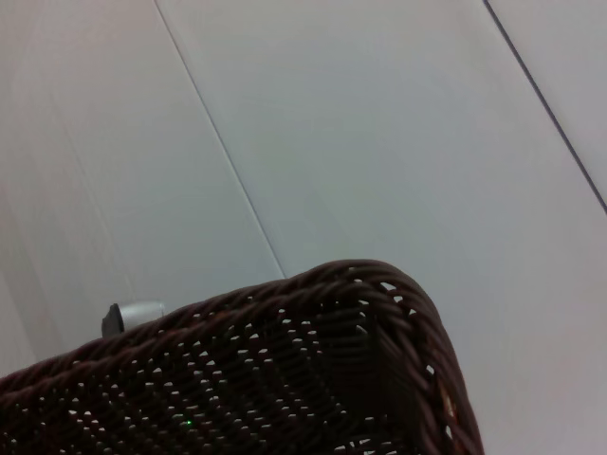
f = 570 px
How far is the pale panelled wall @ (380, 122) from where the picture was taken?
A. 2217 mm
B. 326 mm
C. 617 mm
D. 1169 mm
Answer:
C. 617 mm
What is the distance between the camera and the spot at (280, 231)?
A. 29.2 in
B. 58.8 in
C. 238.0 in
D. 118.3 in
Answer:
A. 29.2 in
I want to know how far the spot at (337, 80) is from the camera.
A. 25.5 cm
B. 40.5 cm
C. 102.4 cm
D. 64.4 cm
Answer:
D. 64.4 cm
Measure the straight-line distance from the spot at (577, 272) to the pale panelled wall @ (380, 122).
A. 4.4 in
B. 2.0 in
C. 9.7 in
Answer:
C. 9.7 in
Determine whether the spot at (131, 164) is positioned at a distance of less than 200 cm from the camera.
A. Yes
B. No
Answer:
A. Yes
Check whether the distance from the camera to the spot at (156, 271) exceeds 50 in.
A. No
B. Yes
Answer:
A. No
